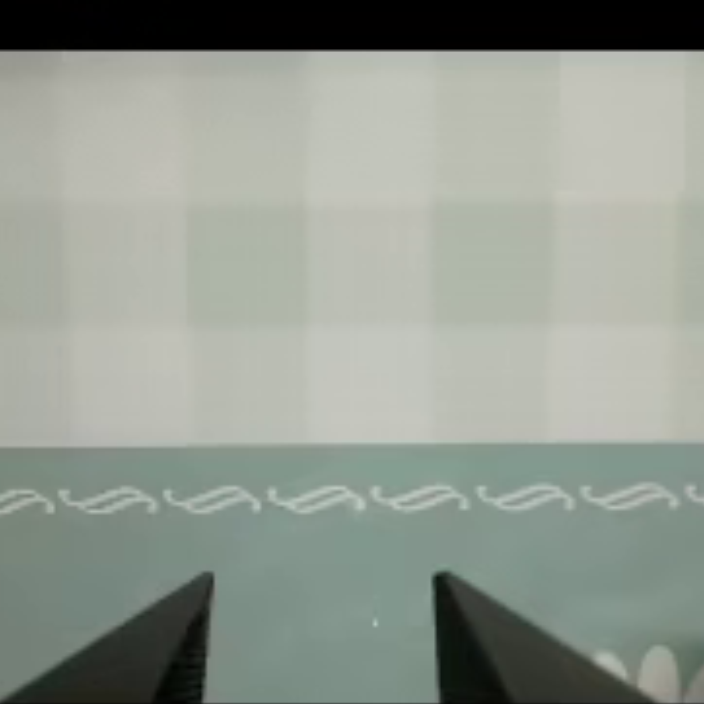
What depth would a depth sensor at the camera report for point (71, 138) (millimeters)? Tell me briefly. Answer: Somewhere near 300 millimeters.
Estimate, in the real 3D scene, the distance from point (597, 285) to point (581, 243). [millimeters] Tell me briefly. Answer: approx 16 millimeters
the depth at point (402, 503) (millimeters)? Tell me briefly. Answer: 315 millimeters, roughly.
Let me know the depth of point (690, 519). [millimeters] Tell me briefly. Answer: Maybe 319 millimeters.
